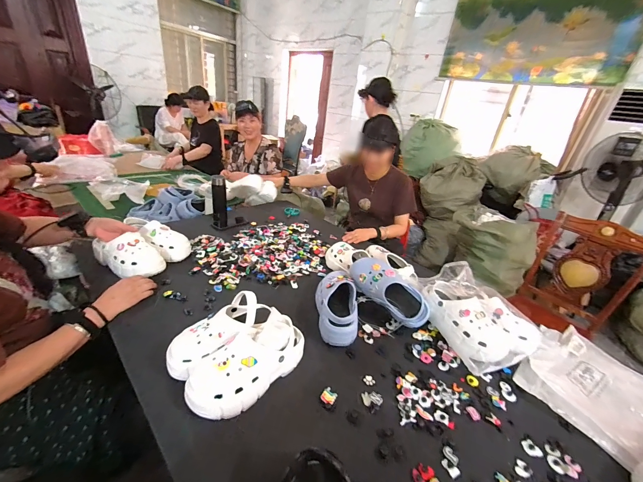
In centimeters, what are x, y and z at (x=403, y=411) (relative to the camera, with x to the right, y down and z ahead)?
(17.4, 36.1, 57.2)

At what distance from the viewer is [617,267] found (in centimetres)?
200.2

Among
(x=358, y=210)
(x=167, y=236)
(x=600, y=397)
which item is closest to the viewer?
(x=600, y=397)

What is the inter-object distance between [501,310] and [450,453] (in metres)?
0.405

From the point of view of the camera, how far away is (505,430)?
566mm

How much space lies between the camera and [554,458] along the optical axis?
1.725ft

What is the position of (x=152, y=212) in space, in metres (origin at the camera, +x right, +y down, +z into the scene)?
(-0.820, -0.139, 1.319)

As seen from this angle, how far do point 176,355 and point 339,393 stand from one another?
1.170 feet

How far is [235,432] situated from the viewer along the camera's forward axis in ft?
1.673

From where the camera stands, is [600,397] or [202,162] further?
[202,162]

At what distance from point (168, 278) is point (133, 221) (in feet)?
0.920

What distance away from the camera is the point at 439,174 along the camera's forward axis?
2.556 meters

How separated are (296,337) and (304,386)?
10.2cm

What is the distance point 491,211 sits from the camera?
6.679 feet

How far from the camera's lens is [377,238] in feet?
4.277

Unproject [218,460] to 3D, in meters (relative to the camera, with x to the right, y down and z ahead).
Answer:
(-0.179, 0.381, 0.471)

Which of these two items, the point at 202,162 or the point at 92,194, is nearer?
the point at 92,194

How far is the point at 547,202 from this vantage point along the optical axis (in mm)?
2132

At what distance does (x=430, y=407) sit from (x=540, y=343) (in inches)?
14.45

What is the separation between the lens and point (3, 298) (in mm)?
552

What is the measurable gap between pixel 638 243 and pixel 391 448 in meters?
1.652

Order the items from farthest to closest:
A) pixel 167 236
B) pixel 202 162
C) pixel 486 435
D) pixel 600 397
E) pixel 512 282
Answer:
pixel 202 162, pixel 512 282, pixel 167 236, pixel 600 397, pixel 486 435

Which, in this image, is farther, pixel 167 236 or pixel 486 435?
pixel 167 236
